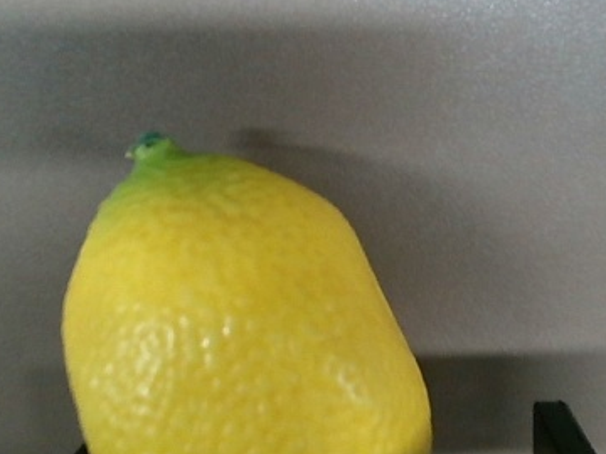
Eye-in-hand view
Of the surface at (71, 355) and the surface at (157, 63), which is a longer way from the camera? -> The surface at (157, 63).
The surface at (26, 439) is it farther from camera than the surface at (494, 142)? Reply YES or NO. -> YES.
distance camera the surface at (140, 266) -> 11.2 cm.
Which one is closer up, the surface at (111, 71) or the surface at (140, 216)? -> The surface at (140, 216).
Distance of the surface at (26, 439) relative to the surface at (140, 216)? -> 10.1 cm.
